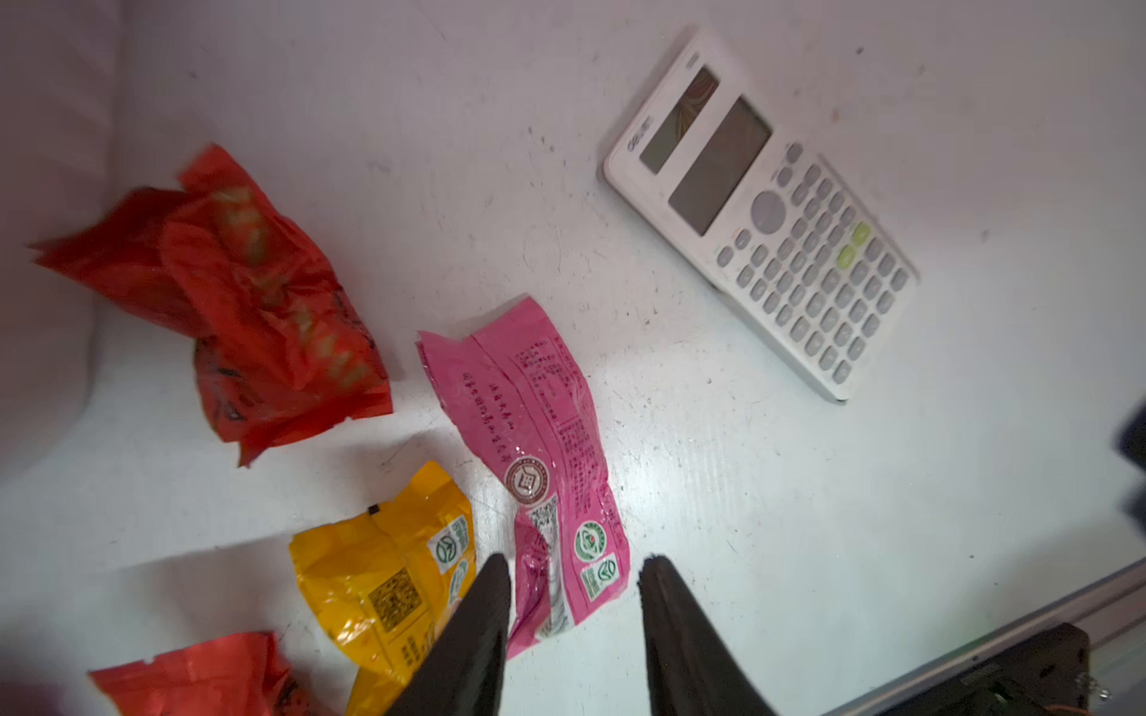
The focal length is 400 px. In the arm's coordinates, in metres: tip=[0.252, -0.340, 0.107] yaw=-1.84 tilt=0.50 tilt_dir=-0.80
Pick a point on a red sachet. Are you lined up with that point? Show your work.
Red sachet: at (197, 257)
Going straight down, the gripper lands at: (537, 497)
Gap right in the picture ≈ -0.103 m
Gap up in the picture ≈ 0.076 m
Picture right, in the arm's axes = (cos(yaw), sin(yaw)) = (cos(-1.84), sin(-1.84)) = (-0.266, -0.964)
Picture up, in the arm's axes = (-sin(yaw), cos(yaw)) = (0.964, -0.266)
Move = gap right · picture right + gap up · picture up = -0.103 · (-0.266, -0.964) + 0.076 · (0.964, -0.266) = (0.101, 0.079) m
Goal = tip + move = (0.252, -0.340) + (0.101, 0.079) = (0.353, -0.261) m
Length of the move = √(0.101² + 0.079²) = 0.128 m
Lined up (within 0.02 m)? 0.128 ≥ 0.02, so no
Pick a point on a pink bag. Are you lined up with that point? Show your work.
Pink bag: at (511, 389)
Going straight down, the gripper lands at: (537, 497)
Gap right in the picture ≈ -0.008 m
Gap up in the picture ≈ 0.035 m
Picture right, in the arm's axes = (cos(yaw), sin(yaw)) = (cos(-1.84), sin(-1.84)) = (-0.266, -0.964)
Picture up, in the arm's axes = (-sin(yaw), cos(yaw)) = (0.964, -0.266)
Move = gap right · picture right + gap up · picture up = -0.008 · (-0.266, -0.964) + 0.035 · (0.964, -0.266) = (0.036, -0.002) m
Goal = tip + move = (0.252, -0.340) + (0.036, -0.002) = (0.288, -0.342) m
Length of the move = √(0.036² + (-0.002)²) = 0.036 m
Lined up (within 0.02 m)? 0.036 ≥ 0.02, so no
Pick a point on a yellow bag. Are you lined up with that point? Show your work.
Yellow bag: at (384, 568)
Going straight down, the gripper lands at: (537, 497)
Gap right in the picture ≈ -0.050 m
Gap up in the picture ≈ -0.016 m
Picture right, in the arm's axes = (cos(yaw), sin(yaw)) = (cos(-1.84), sin(-1.84)) = (-0.266, -0.964)
Picture up, in the arm's axes = (-sin(yaw), cos(yaw)) = (0.964, -0.266)
Move = gap right · picture right + gap up · picture up = -0.050 · (-0.266, -0.964) + (-0.016) · (0.964, -0.266) = (-0.002, 0.052) m
Goal = tip + move = (0.252, -0.340) + (-0.002, 0.052) = (0.250, -0.288) m
Length of the move = √((-0.002)² + 0.052²) = 0.052 m
Lined up (within 0.02 m)? 0.052 ≥ 0.02, so no
